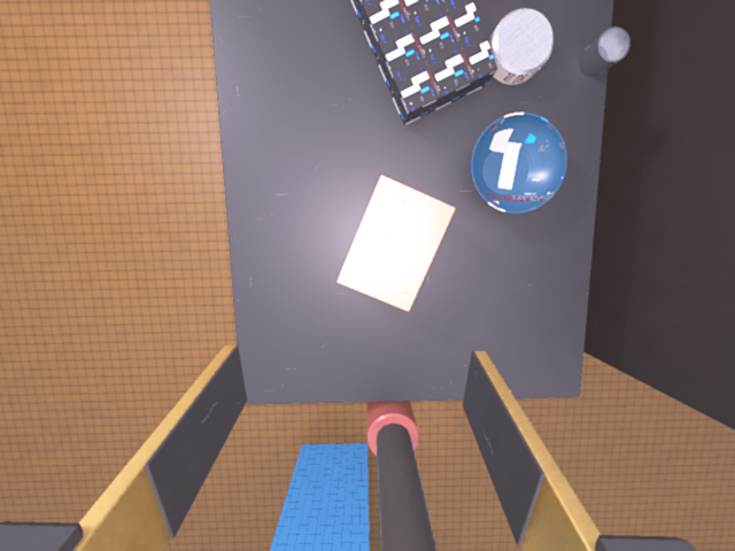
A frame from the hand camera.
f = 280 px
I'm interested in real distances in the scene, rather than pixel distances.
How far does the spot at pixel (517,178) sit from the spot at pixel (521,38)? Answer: 18.5 cm
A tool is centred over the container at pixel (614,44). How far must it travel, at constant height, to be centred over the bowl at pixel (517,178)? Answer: 20.4 cm
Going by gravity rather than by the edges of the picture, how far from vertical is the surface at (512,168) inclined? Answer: 90 deg
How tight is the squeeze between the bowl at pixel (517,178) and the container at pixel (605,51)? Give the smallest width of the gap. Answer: 11.3 cm
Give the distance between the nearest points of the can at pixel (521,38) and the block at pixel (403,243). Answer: 20.9 cm
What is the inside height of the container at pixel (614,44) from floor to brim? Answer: 3.3 cm
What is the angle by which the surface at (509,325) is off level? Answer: 0 deg
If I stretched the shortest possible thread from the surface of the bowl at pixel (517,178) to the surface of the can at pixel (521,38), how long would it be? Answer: 5.7 cm
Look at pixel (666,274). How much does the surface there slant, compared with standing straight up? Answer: 0 deg
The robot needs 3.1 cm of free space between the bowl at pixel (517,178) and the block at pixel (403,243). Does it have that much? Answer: yep
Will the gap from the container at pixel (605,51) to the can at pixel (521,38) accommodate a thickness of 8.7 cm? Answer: nope
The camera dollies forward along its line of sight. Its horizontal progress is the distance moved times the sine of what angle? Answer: 7 deg
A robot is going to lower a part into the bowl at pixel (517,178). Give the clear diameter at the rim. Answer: 13.4 cm
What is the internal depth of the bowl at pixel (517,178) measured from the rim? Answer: 3.9 cm
